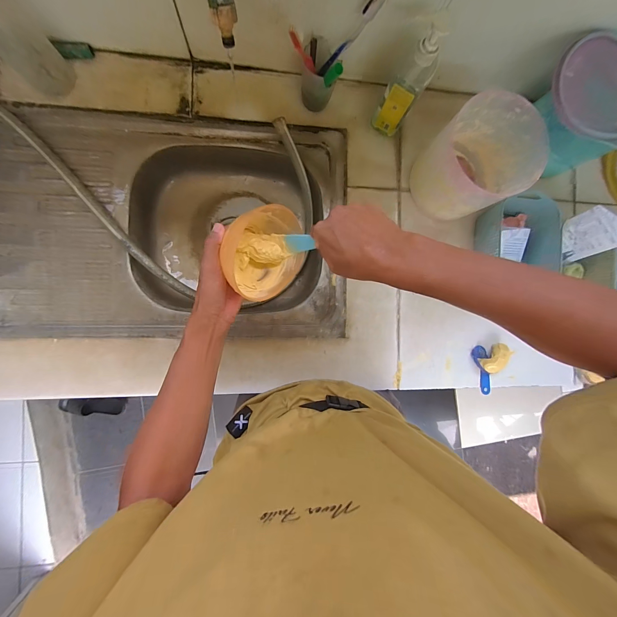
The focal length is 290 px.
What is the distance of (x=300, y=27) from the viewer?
0.462m

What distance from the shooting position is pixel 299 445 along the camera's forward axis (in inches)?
13.31

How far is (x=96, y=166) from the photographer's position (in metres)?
0.514

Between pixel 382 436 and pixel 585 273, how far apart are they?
56.8cm

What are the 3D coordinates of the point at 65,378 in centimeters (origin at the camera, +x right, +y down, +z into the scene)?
(-41.9, 12.1, 50.6)

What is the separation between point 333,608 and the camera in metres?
0.159

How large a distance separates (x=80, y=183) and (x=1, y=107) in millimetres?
165

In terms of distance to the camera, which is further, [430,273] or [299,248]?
[299,248]

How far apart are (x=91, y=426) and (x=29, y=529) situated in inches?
14.79

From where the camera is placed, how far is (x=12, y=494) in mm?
1085

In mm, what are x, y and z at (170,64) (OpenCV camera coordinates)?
(-246, -434, 523)

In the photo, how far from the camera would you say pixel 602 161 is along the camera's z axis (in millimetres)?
628

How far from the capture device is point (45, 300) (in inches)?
19.90

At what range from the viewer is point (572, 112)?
456 mm

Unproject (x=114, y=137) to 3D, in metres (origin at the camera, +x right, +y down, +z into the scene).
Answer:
(-0.340, -0.301, 0.515)

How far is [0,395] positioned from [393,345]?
0.695 metres

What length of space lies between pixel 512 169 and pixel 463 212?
11.7 cm

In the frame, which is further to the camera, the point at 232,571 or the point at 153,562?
the point at 153,562

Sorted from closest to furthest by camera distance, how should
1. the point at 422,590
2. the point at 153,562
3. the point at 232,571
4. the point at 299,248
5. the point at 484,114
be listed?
the point at 422,590
the point at 232,571
the point at 153,562
the point at 299,248
the point at 484,114

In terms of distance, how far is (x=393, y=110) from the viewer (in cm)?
50.7

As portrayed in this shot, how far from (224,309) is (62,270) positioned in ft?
1.118

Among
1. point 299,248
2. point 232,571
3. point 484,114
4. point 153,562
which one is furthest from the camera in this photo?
point 484,114
